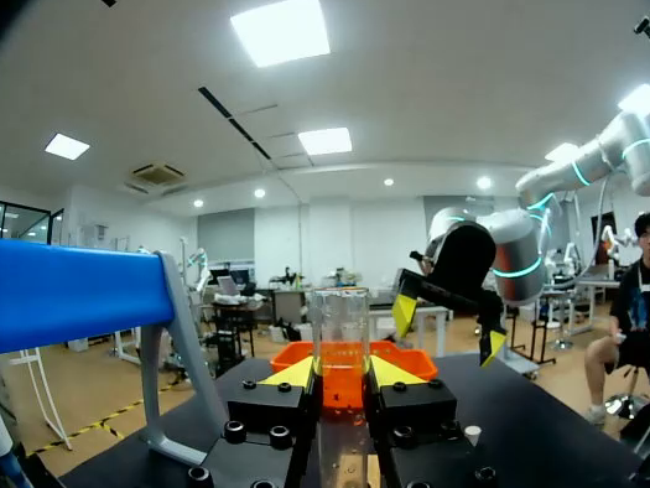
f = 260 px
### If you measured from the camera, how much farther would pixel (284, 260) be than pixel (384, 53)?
around 3.76m

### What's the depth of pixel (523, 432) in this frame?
around 0.22m

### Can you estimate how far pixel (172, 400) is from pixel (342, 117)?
around 3.14m

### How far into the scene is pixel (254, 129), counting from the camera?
around 2.73m

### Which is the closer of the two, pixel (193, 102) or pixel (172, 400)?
pixel (172, 400)

